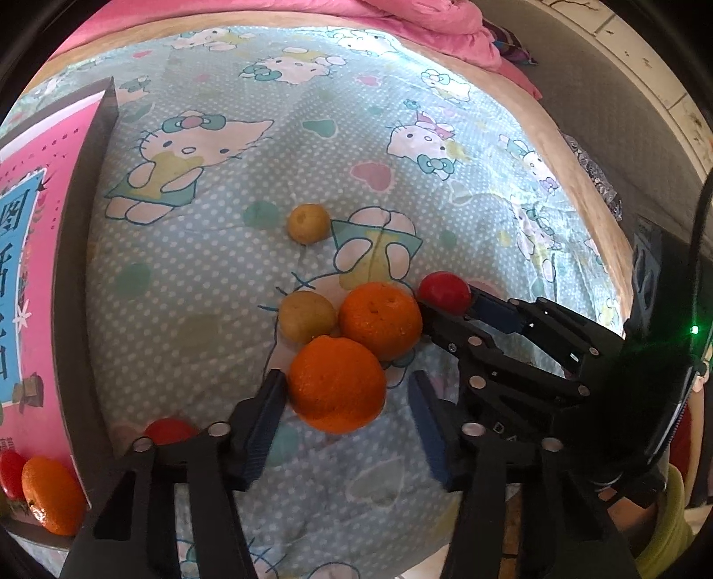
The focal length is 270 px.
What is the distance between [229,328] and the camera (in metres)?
0.12

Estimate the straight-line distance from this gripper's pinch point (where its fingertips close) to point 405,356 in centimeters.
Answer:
3.7

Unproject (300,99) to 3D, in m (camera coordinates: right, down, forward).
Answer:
(-0.045, -0.180, 0.190)

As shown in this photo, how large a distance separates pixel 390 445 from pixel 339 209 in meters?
0.14

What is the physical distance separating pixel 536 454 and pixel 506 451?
11 mm

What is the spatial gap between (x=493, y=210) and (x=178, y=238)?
0.817ft

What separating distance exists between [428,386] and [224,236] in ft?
0.40

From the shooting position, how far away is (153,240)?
11.5 centimetres

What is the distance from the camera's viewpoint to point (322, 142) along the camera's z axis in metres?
0.18

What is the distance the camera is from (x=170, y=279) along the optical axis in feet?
0.38

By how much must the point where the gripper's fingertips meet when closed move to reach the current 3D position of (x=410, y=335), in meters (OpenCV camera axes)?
(0.029, -0.020, 0.002)

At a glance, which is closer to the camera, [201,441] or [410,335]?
[201,441]

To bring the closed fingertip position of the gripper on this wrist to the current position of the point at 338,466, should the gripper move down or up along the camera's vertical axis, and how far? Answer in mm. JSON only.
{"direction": "down", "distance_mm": 44}

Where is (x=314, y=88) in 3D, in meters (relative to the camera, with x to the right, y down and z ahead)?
(-0.035, -0.207, 0.201)

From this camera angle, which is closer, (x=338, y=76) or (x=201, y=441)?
(x=201, y=441)

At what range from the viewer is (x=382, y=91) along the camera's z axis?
0.785 ft

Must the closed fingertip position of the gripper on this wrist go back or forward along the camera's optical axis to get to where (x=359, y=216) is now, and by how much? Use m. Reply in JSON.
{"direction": "forward", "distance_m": 0.040}

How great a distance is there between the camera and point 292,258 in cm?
14.7

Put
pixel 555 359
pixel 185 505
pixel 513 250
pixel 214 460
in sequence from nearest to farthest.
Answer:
pixel 214 460 → pixel 185 505 → pixel 555 359 → pixel 513 250

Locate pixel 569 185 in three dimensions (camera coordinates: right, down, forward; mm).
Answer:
(421, -230, 368)

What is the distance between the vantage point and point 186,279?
0.390 ft

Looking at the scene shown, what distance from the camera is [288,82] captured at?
0.640 ft

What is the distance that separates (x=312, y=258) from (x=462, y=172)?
0.18 m

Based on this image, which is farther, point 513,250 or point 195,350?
point 513,250

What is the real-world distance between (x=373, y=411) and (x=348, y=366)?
2.3cm

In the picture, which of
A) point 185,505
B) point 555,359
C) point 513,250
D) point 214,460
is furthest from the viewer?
point 513,250

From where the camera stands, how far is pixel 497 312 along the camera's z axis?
0.15 metres
